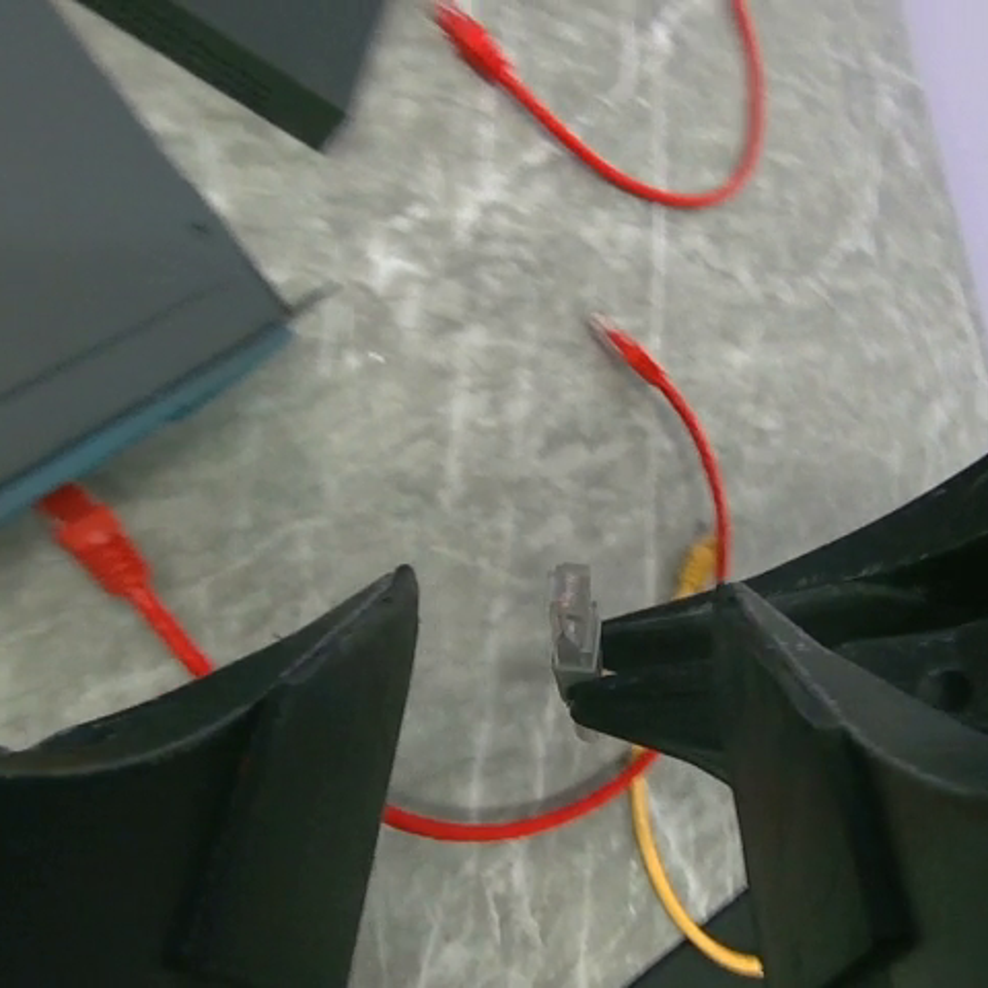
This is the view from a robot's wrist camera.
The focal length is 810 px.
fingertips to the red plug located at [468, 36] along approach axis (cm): 28.2
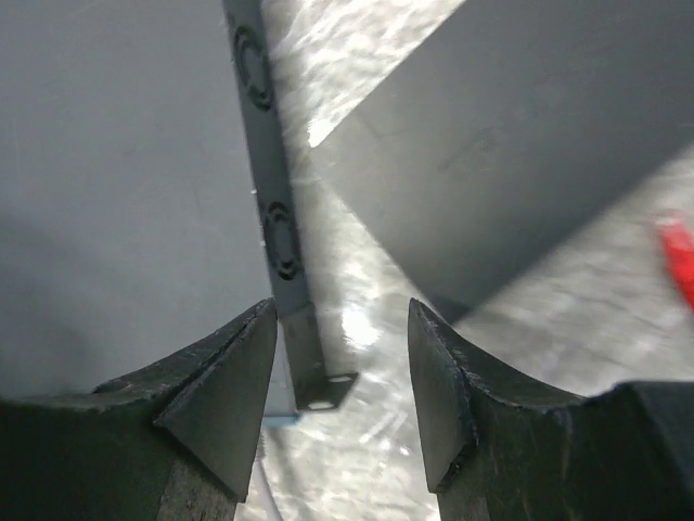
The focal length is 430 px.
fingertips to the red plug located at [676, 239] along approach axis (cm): 4.0
